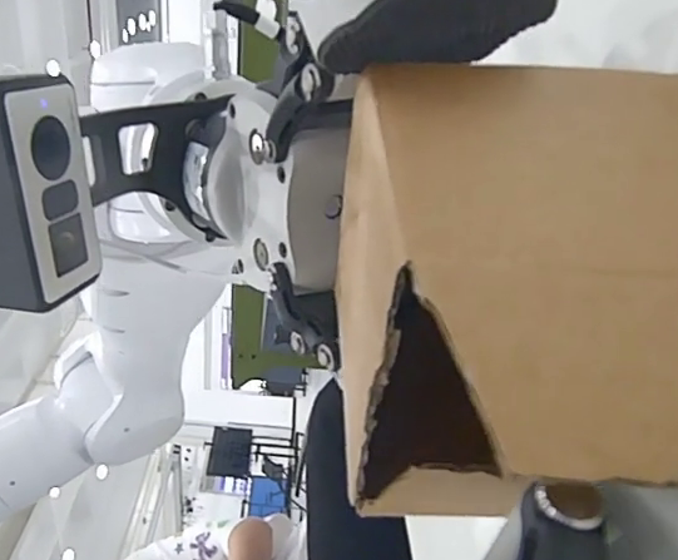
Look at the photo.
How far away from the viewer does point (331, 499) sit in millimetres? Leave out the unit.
762
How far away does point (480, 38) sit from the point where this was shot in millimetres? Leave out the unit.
146
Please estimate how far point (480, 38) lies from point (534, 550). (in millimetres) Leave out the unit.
117
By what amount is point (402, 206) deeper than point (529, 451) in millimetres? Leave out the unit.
29
